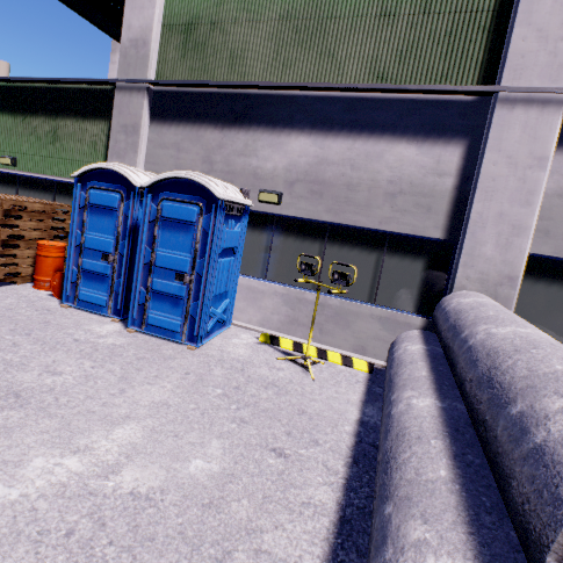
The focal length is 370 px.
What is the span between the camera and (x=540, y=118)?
20.4 ft

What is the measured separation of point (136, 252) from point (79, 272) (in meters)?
1.22

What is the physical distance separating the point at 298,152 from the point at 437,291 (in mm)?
3803

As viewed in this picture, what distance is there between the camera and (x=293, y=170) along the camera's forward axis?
25.0ft

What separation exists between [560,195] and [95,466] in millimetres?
7582

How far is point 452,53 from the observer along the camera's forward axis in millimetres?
6611

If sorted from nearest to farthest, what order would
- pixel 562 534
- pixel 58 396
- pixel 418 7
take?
pixel 562 534
pixel 58 396
pixel 418 7

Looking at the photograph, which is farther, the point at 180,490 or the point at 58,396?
the point at 58,396

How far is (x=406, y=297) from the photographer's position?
740 cm

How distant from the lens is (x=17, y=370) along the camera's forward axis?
178 inches

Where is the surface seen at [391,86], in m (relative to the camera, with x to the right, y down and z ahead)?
(1.95, -3.52, 6.70)

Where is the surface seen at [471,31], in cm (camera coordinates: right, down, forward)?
(324, -431, 649)

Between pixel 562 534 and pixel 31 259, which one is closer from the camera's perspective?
pixel 562 534

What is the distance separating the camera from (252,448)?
4.04m

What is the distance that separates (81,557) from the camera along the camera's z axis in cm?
247

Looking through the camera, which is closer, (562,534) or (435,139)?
(562,534)

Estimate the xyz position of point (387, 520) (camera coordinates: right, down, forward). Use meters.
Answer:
(0.65, 1.49, 2.50)

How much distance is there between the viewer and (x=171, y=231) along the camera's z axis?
246 inches

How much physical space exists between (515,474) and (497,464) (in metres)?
0.32

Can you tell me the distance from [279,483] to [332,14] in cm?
796

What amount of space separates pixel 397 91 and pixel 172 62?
508cm

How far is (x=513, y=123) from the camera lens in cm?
631

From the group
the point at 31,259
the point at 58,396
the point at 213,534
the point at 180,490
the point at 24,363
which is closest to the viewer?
the point at 213,534
